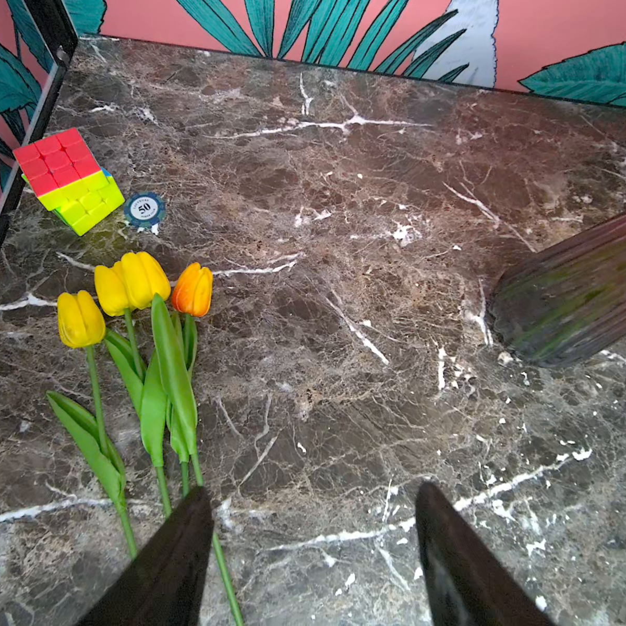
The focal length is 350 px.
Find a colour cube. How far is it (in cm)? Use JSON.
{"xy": [74, 188], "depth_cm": 30.5}
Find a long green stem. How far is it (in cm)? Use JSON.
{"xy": [92, 363], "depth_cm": 29.3}
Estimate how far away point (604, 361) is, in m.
0.37
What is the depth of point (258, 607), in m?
0.26
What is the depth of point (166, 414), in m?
0.28
